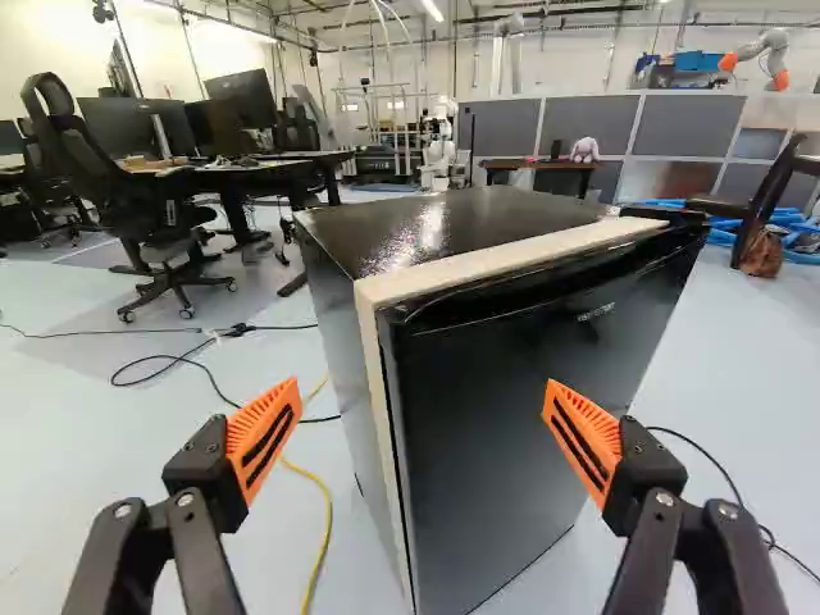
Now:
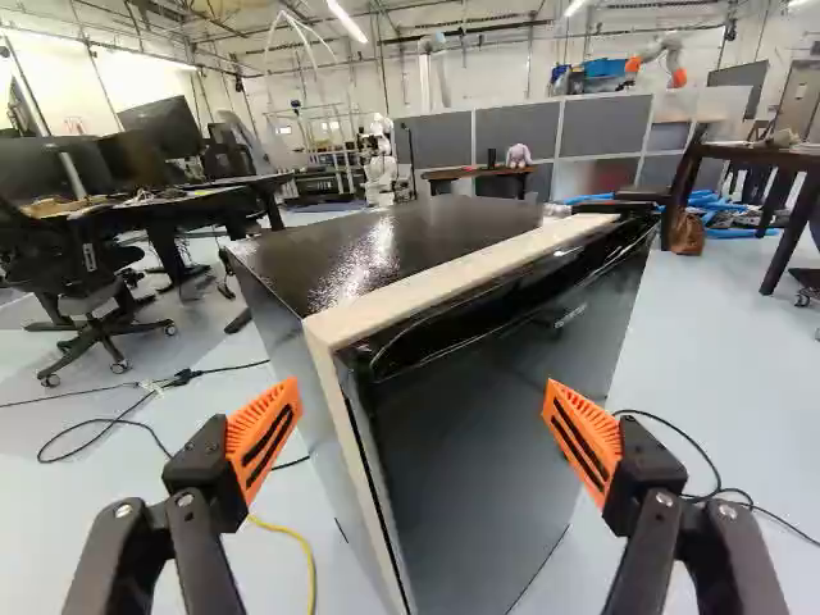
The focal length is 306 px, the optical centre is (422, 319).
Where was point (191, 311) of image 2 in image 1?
[251, 272]
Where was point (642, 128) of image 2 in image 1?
[729, 132]
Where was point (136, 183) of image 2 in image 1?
[215, 149]
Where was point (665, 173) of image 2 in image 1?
[749, 184]
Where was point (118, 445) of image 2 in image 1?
[179, 380]
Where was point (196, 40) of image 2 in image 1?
[279, 12]
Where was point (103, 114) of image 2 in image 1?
[189, 81]
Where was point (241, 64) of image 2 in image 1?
[318, 39]
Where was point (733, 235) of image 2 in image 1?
[815, 261]
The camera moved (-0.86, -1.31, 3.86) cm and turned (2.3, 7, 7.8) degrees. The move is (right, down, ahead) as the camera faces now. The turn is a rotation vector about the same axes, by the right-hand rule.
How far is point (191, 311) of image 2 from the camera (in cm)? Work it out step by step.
In image 1: (251, 272)
Lens distortion: small
With the camera's turn undone = (251, 272) rotated by (-2.3, -7, -7.8) degrees = (194, 309)
Disparity in x = 194 − 191 = 3 px, too small to triangulate
Estimated depth ≈ 219.1 cm
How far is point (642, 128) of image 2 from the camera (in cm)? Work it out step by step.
In image 1: (729, 132)
Lens distortion: too large to triangulate
Estimated depth ≈ 304.1 cm
